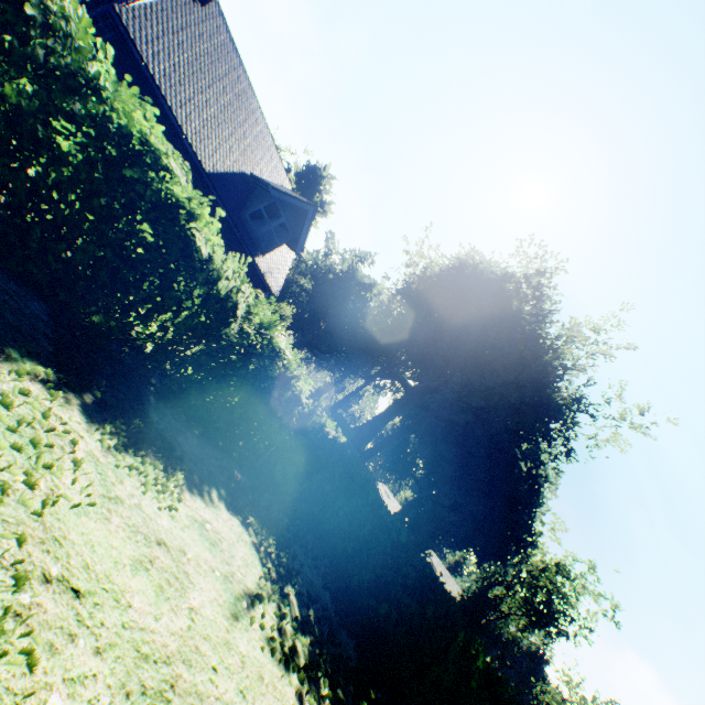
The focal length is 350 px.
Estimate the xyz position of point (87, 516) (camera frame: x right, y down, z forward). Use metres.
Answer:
(-2.20, 1.36, 2.92)

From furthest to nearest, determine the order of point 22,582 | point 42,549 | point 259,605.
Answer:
point 259,605 → point 42,549 → point 22,582

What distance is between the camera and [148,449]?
14.8ft

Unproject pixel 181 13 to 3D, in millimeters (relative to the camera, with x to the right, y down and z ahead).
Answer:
(-5964, -11794, 12273)

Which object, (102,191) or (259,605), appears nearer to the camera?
(102,191)

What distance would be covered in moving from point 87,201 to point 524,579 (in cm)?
7343

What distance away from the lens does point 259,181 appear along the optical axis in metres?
14.8

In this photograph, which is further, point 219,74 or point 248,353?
point 219,74

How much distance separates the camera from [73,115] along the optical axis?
12.3 feet

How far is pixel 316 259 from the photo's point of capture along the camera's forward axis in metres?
67.6

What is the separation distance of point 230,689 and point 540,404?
108 feet

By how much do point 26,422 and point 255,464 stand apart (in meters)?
6.18

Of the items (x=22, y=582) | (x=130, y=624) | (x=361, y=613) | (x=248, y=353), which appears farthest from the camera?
(x=361, y=613)

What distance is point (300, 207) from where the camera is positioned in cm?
1582

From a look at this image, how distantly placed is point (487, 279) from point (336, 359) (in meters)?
44.7

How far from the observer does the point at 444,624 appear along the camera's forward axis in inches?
352

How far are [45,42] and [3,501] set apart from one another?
4.05 meters

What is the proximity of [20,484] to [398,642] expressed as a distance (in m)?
9.57

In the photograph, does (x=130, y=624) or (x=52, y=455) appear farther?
(x=52, y=455)

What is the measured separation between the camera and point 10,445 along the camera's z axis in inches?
102

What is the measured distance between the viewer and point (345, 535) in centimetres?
1065

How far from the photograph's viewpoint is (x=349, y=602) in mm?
9539

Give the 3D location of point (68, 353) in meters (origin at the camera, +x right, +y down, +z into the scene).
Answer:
(-3.38, 0.01, 4.20)
